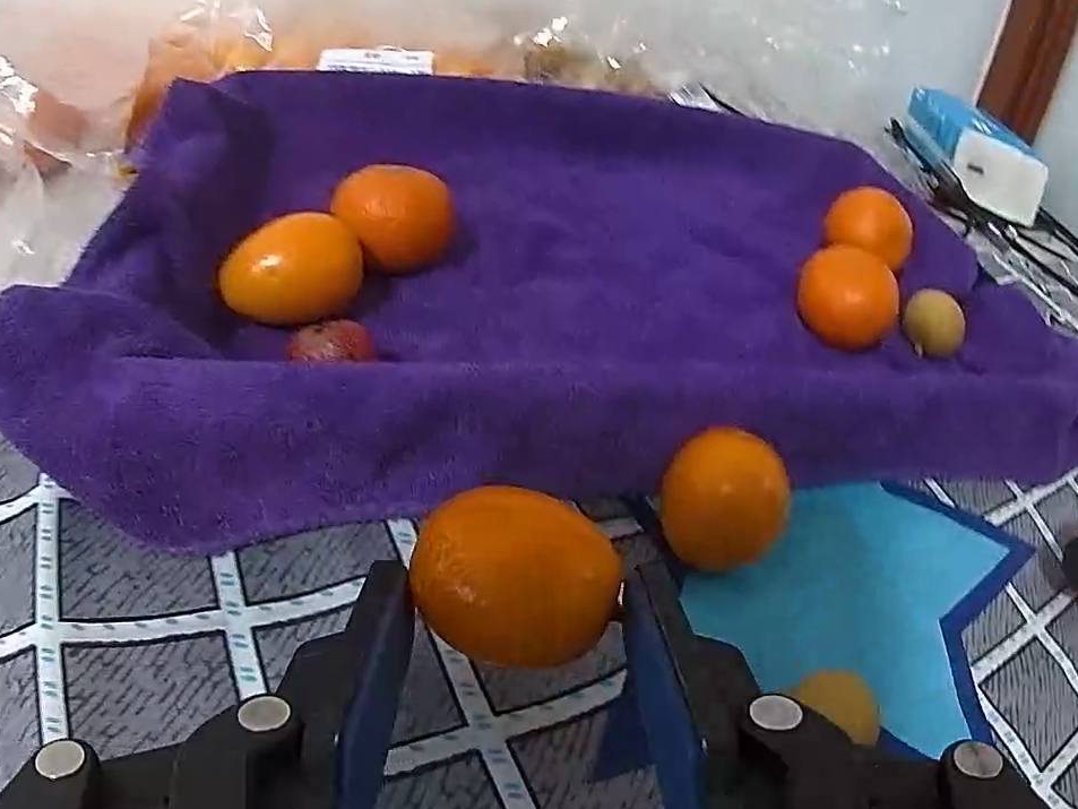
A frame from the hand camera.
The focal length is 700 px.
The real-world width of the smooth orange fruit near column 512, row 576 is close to 3.5 centimetres.
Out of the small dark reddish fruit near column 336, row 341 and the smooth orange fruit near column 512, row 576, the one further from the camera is the small dark reddish fruit.
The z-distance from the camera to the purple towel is 23.1 centimetres.
